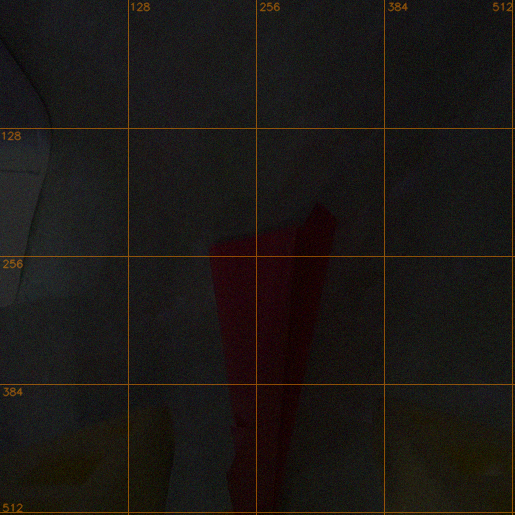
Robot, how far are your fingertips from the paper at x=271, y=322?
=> 0.114 m
